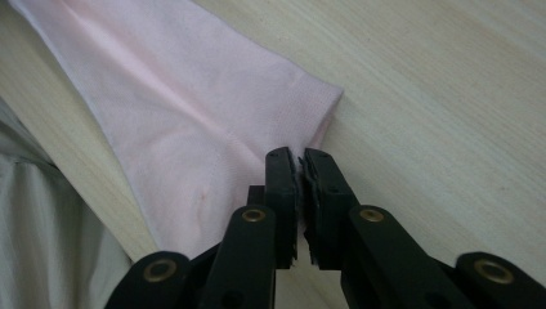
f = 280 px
Question: Work out how far the spot at pixel (76, 83) is from the camera's viewpoint. Answer in centimeters. Round it. Don't use digits.
Answer: Twelve centimetres.

Question: Work out how far the spot at pixel (282, 294) is from the camera's viewpoint. Answer in centimeters. Round it. Don't use digits.
Answer: Eleven centimetres.

Question: Work out how far the spot at pixel (475, 30) is from the camera's viewpoint. Answer in centimeters. Round it. Don't use digits.
Answer: Thirteen centimetres.

Question: Work out how far the spot at pixel (159, 162) is from the camera's viewpoint. Answer in centimeters. Round it. Don't use digits.
Answer: Eleven centimetres.

